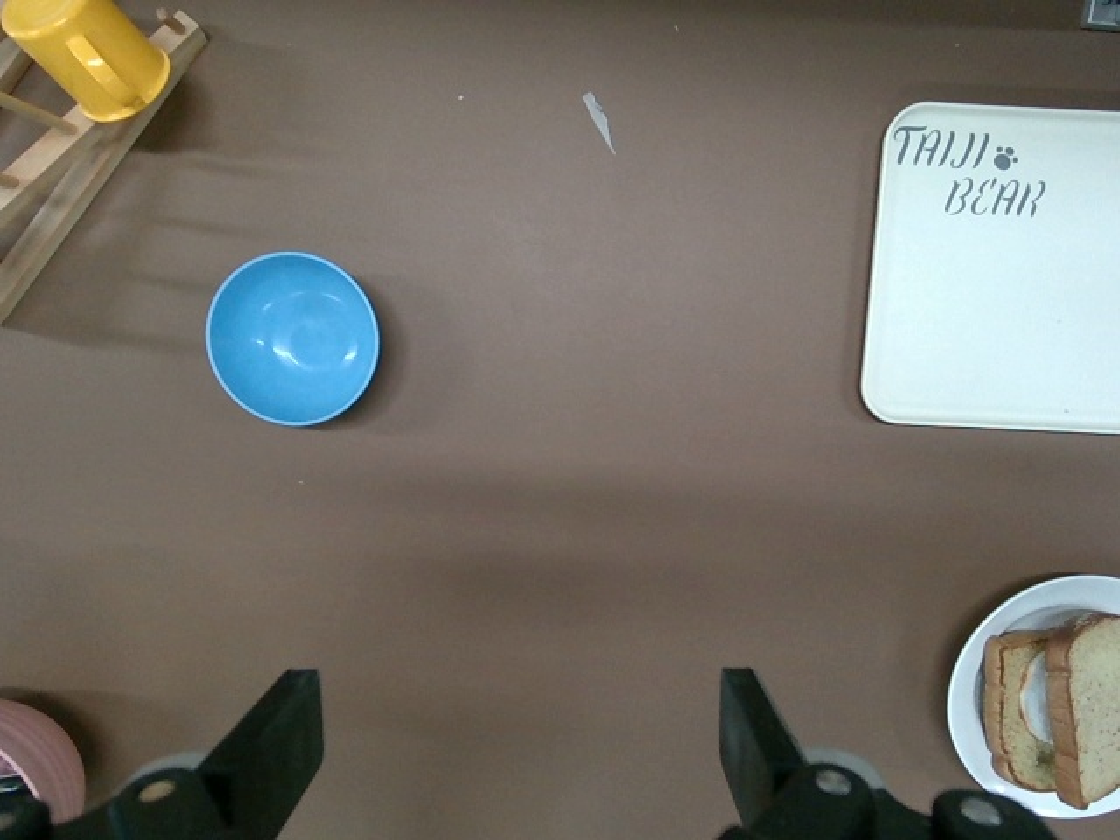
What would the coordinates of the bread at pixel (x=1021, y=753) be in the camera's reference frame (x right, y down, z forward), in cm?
(39.0, 27.9, 57.6)
